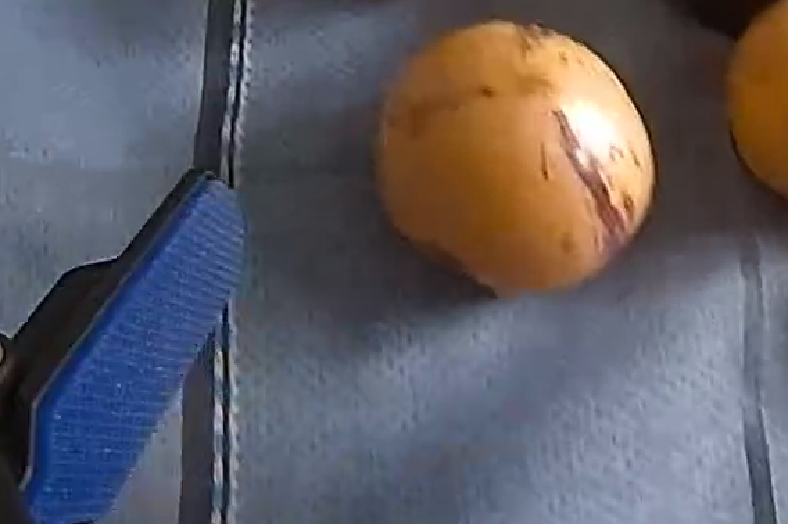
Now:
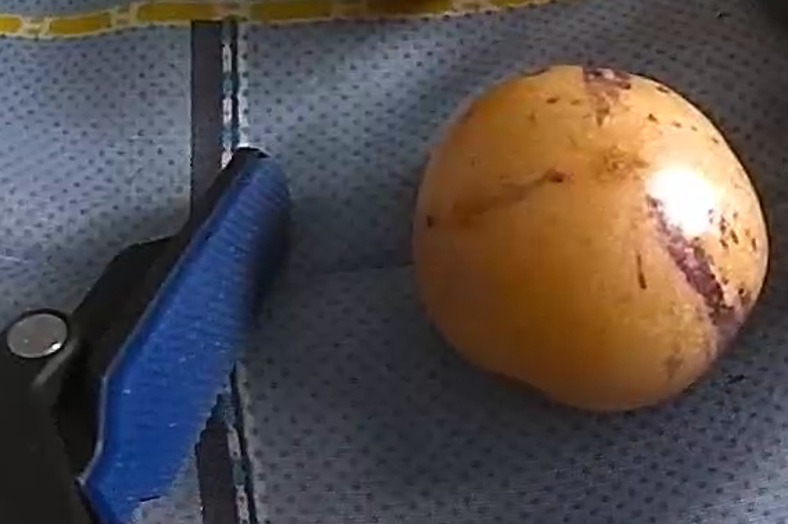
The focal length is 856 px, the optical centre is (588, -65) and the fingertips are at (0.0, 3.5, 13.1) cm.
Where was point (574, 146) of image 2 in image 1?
[500, 68]
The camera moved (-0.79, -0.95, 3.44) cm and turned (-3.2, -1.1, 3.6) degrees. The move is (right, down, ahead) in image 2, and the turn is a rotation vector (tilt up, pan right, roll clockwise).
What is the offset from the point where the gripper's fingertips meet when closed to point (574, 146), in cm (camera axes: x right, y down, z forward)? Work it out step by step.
Same point in image 1: (500, 68)
Lens distortion: small
Without the rotation = (500, 68) rotated by (3.2, 1.1, -3.6) degrees = (524, 24)
Parallax in y = 24 - 146 = -122 px
Pixels from centre = 24 - (-65) = 89 px
Depth = (focal length · move down - pixels from centre · move ahead) / parallax = (856 · (-0.95) - 89 · 3.44) / (-122) = (-813.2 - 306.16) / (-122) = -1119.36 / (-122) = 9.2 cm
Right of the camera = (x - centre x) · depth / focal length = (574 - 588) · 9.2 / 856 = -0.2 cm
Down from the camera = (y - centre y) · depth / focal length = (146 - (-65)) · 9.2 / 856 = 2.3 cm
From the fingertips = (right, down, depth) - fingertips = (-0.2, 2.3, 9.2) - (0.0, 3.5, 13.1) = (-0.2, -1.2, -3.9) cm
Between the fingers? no
